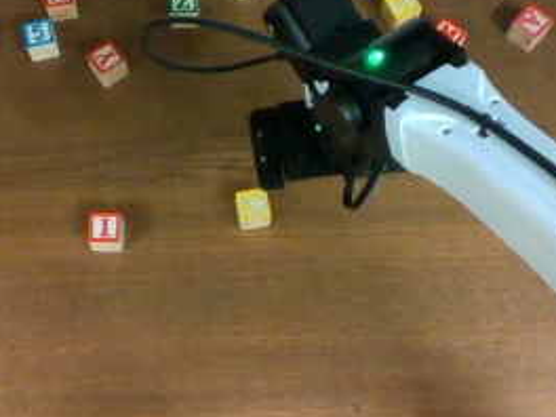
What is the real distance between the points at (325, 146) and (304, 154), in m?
0.034
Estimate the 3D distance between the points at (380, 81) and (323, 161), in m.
0.190
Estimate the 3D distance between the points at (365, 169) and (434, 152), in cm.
20.9
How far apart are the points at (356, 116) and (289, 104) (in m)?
0.178
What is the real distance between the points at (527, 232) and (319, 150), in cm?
26.3
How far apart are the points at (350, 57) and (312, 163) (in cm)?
17.3
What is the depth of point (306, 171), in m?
0.761
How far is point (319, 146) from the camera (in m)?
0.747
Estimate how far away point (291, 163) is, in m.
0.761
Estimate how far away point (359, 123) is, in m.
0.601
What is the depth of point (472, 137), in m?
0.539
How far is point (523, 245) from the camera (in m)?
0.522
